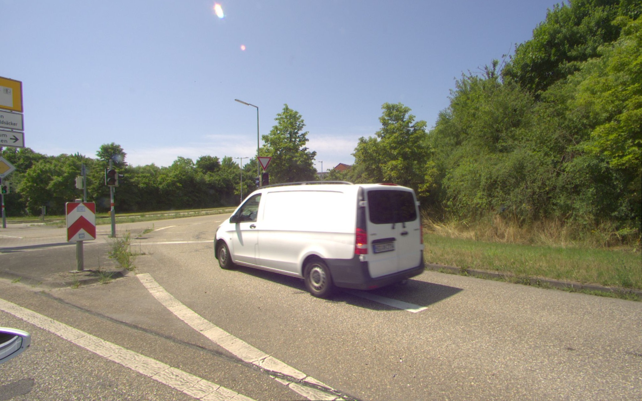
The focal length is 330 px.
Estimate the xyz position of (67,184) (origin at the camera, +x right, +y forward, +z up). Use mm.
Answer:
(-30950, 40045, 2545)

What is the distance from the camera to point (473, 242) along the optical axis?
12.0 meters

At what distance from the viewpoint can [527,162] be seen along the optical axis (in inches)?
498

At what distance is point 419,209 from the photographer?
17.8ft

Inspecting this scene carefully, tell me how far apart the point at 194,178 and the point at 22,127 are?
55.4 metres

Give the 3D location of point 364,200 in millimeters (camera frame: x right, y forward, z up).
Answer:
(627, 4796, 82)

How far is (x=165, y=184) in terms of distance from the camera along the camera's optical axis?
59981 millimetres

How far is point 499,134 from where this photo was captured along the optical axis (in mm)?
15886

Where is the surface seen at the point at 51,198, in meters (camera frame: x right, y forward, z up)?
(-37.66, 45.80, 1.11)

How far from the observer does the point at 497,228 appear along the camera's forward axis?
518 inches

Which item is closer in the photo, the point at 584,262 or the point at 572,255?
the point at 584,262

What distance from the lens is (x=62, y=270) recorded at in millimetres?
6642

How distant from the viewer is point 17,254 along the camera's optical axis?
927cm

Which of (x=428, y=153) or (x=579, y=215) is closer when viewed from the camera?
(x=579, y=215)

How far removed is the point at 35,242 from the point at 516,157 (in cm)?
1937

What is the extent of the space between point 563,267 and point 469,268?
1845 mm

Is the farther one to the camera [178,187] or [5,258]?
[178,187]

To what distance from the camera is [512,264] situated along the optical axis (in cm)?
724

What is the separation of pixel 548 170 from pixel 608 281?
7.72 m

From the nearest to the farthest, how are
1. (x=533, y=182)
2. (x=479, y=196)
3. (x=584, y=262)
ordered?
(x=584, y=262) → (x=533, y=182) → (x=479, y=196)

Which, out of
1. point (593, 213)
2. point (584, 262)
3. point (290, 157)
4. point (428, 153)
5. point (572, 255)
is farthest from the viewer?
point (290, 157)

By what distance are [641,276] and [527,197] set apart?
695 centimetres

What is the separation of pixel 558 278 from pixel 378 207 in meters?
4.02
